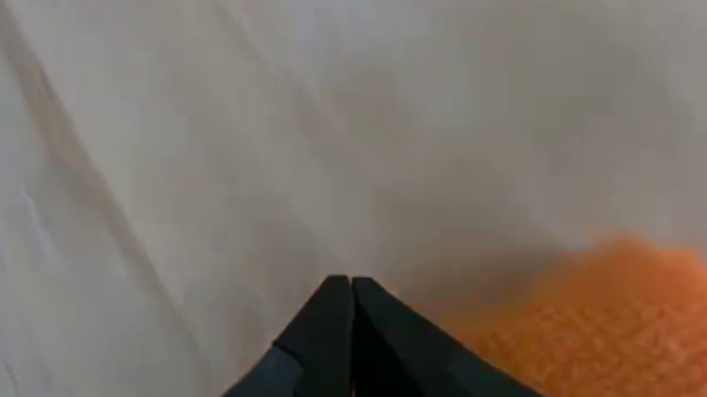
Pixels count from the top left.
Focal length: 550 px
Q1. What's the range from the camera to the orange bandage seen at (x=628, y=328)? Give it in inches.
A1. Estimated at 4.1 in.

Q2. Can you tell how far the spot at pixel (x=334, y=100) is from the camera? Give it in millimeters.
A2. The depth is 135 mm.

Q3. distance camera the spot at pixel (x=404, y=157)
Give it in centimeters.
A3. Approximately 13.2 cm.

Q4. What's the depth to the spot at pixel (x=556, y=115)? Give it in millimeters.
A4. Roughly 125 mm.

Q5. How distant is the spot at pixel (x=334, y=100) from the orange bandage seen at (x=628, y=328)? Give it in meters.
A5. Looks like 0.080 m.

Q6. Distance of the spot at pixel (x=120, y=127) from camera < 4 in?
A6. no

